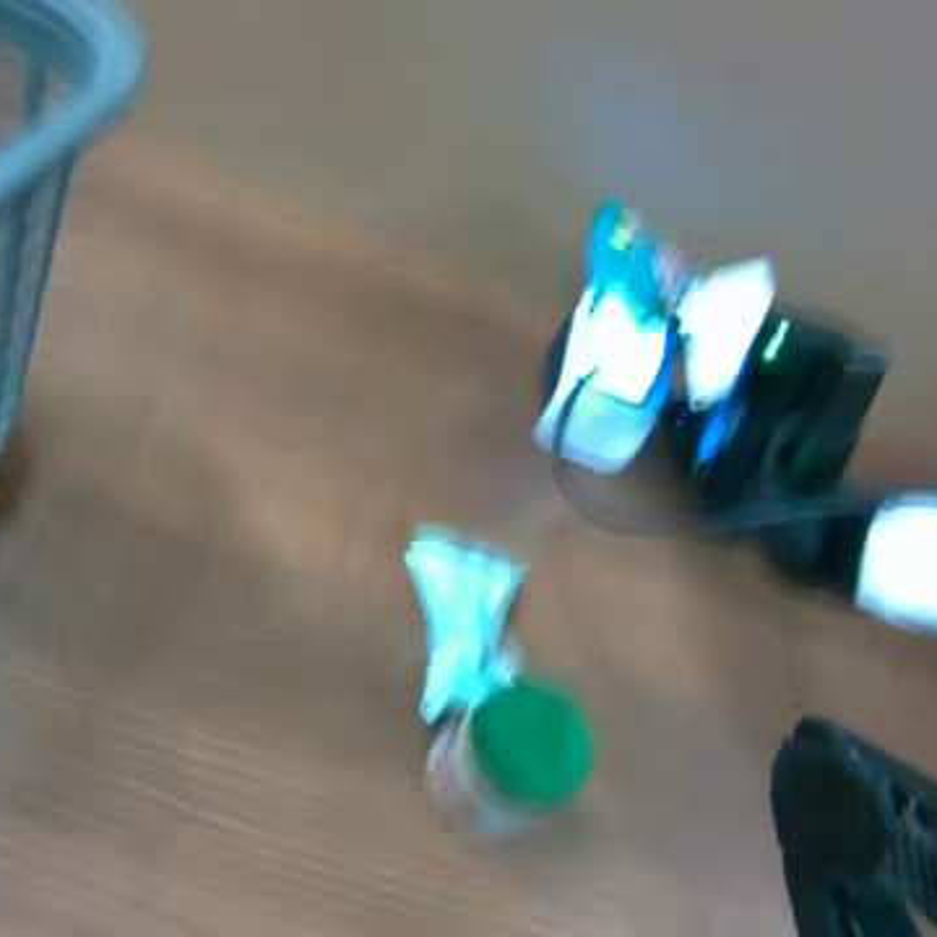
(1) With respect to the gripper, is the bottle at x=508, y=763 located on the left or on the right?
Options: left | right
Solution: right
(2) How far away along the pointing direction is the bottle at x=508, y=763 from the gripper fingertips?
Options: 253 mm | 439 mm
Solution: 253 mm
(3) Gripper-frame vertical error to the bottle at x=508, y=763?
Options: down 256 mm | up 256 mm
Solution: down 256 mm
